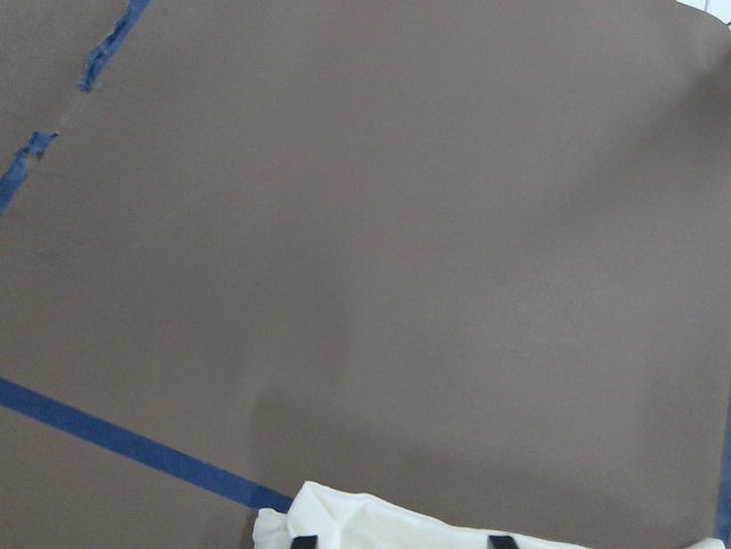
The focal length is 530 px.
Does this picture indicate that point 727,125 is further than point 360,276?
Yes

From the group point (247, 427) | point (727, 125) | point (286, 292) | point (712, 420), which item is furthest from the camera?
point (727, 125)

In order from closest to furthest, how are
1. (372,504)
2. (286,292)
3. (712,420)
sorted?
(372,504) → (286,292) → (712,420)

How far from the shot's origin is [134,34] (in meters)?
0.286

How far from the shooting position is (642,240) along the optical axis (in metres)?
0.320

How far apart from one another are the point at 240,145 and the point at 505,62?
6.96 inches

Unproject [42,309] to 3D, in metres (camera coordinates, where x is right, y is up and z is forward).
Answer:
(-0.145, -0.014, 0.238)

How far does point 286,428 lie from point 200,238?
3.97 inches

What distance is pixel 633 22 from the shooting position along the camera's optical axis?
0.371m

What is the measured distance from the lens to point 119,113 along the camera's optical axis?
10.69 inches

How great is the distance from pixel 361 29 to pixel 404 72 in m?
0.037

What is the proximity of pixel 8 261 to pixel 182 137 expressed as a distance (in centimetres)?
10.0

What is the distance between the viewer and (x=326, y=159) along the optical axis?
0.949 ft

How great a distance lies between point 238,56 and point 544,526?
293 millimetres

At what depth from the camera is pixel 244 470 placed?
0.776 ft

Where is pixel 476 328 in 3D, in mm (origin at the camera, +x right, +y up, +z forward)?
(58, -27, 280)

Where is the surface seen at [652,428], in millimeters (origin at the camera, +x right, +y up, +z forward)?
(154, -81, 286)

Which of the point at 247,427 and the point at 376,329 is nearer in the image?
the point at 247,427

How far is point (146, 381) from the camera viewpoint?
23.8 cm

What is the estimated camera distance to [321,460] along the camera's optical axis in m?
0.245

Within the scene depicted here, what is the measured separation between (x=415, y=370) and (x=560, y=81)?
21.2 cm

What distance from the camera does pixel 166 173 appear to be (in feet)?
0.879
